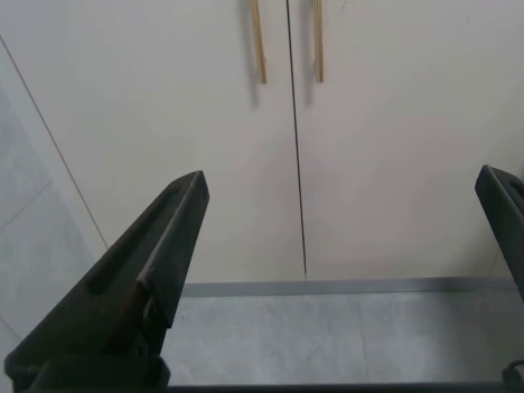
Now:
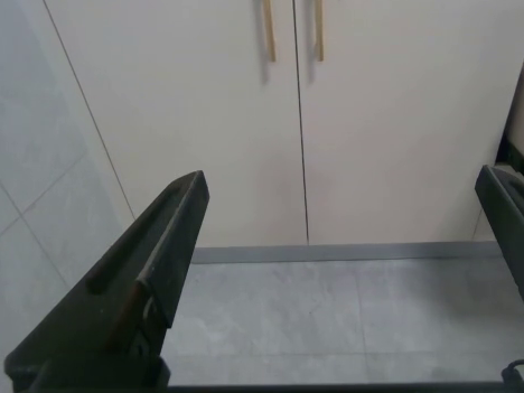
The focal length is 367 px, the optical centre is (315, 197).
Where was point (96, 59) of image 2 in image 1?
[55, 79]
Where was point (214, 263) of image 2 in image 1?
[202, 296]
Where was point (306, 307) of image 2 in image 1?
[303, 350]
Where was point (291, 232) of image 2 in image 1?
[287, 264]
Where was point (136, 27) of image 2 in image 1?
[100, 41]
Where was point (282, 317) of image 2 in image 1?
[277, 362]
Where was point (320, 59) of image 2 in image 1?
[320, 81]
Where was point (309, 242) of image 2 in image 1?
[307, 277]
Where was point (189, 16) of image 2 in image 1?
[163, 28]
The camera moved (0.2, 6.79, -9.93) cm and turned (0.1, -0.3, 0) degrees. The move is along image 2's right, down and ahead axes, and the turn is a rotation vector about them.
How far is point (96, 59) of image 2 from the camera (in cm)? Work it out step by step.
Same point in image 1: (55, 79)
Lens distortion: small
Corrected for the turn = (55, 79) rotated by (-0.1, 0.3, 0) degrees = (58, 80)
Shift in x = 58 - 96 = -38 px
Pixels from centre = 58 - 315 = -257 px
Depth = (focal length × move right - pixels from centre × move ahead) / shift = (367 × 0.2 - (-257) × (-9.93)) / (-38) = (73.4 - 2552.01) / (-38) = -2478.61 / (-38) = 65.2 cm
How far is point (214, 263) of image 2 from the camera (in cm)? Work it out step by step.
Same point in image 1: (202, 296)
Lens distortion: small
Corrected for the turn = (202, 296) rotated by (-0.1, 0.3, 0) degrees = (204, 297)
Shift in y = 297 - 263 = 34 px
Pixels from centre = 297 - 197 = 100 px
Depth = (focal length × move down - pixels from centre × move ahead) / shift = (367 × 6.79 - 100 × (-9.93)) / 34 = (2491.93 - (-993)) / 34 = 3484.93 / 34 = 102.5 cm
